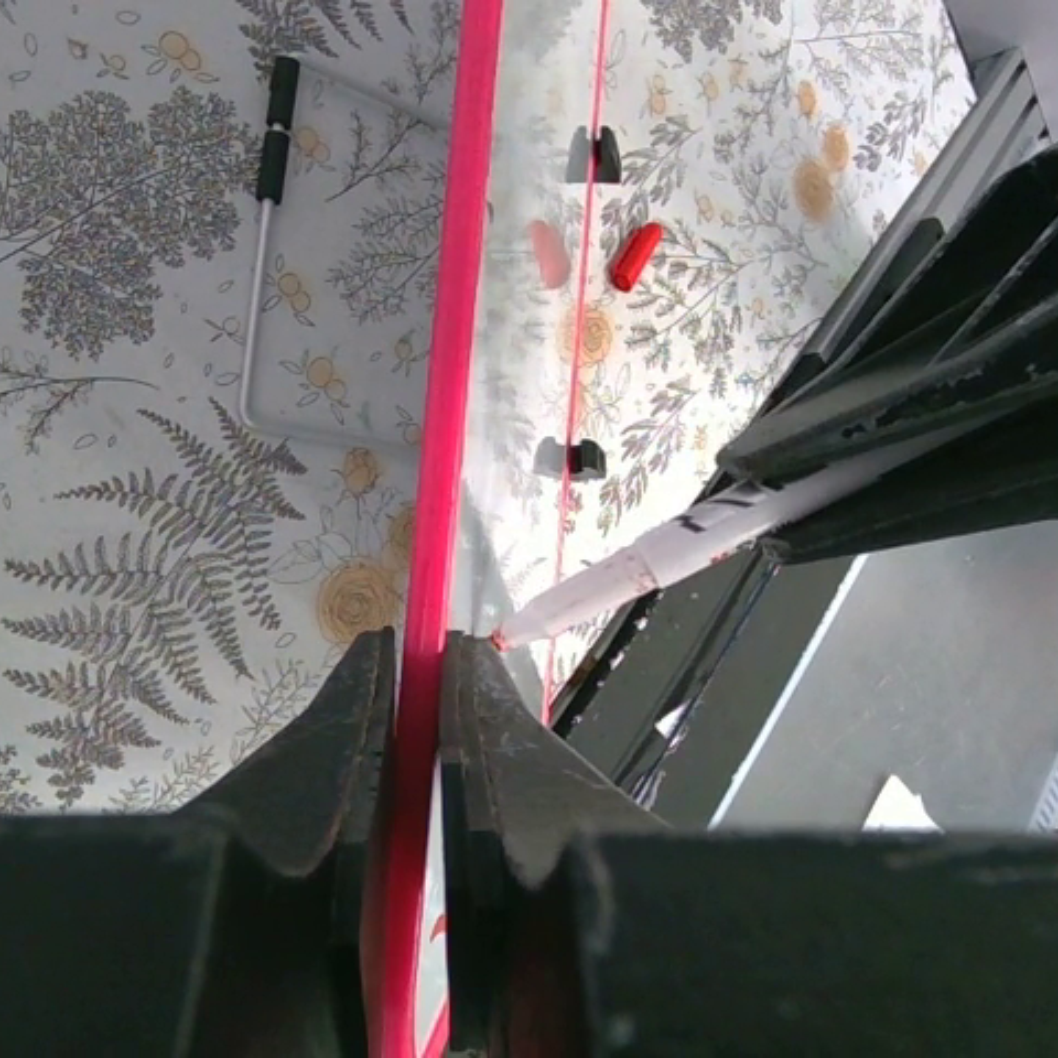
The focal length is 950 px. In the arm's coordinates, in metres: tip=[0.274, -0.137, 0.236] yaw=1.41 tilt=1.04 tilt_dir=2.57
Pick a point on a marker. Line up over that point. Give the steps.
Marker: at (728, 519)
Where the gripper would land: (75, 611)
Gap right in the image ≈ 0.047 m
Gap up in the image ≈ 0.023 m
Image right, in the arm's axes = (cos(yaw), sin(yaw)) = (cos(1.41), sin(1.41)) = (0.160, 0.987)
Image up, in the arm's axes = (-sin(yaw), cos(yaw)) = (-0.987, 0.160)
Move = gap right × image right + gap up × image up = 0.047 × (0.160, 0.987) + 0.023 × (-0.987, 0.160) = (-0.015, 0.050) m
New position = tip + move = (0.274, -0.137) + (-0.015, 0.050) = (0.259, -0.087) m
Distance to move = √((-0.015)² + 0.050²) = 0.052 m
Lined up before the move (within 0.02 m)? 0.052 ≥ 0.02, so no
